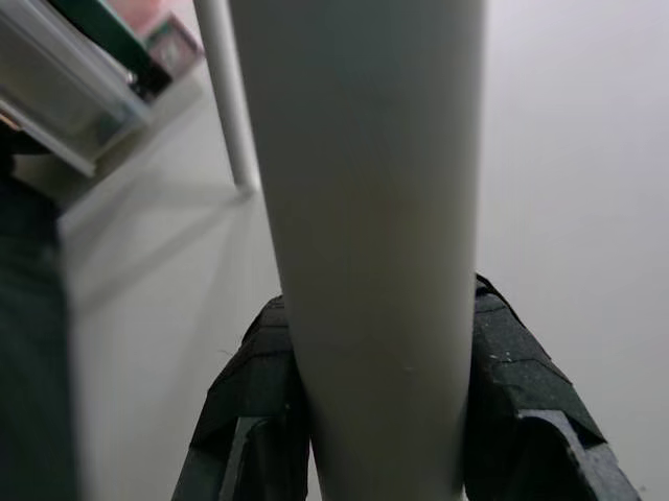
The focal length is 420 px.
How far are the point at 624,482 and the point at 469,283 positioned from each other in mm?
32

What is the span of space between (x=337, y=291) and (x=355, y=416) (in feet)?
0.068

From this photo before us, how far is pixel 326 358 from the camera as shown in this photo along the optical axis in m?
0.060

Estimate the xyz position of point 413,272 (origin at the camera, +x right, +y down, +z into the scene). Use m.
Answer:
(0.010, 0.004, 0.054)

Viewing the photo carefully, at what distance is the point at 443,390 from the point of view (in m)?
0.060

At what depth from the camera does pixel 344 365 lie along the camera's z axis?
5.9 cm

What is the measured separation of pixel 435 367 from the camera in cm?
5.8

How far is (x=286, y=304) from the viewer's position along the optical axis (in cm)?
6.2

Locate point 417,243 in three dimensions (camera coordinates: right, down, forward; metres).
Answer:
(0.011, 0.000, 0.053)

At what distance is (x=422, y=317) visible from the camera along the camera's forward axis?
0.055 metres

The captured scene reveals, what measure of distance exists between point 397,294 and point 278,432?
2.5 centimetres

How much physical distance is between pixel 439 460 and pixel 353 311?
0.030m

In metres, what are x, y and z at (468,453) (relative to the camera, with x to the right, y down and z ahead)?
(0.022, 0.033, 0.067)

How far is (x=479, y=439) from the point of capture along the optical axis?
6.3cm

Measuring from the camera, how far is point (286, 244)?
58 millimetres

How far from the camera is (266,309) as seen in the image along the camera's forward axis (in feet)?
0.254

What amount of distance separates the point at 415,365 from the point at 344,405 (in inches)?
0.51
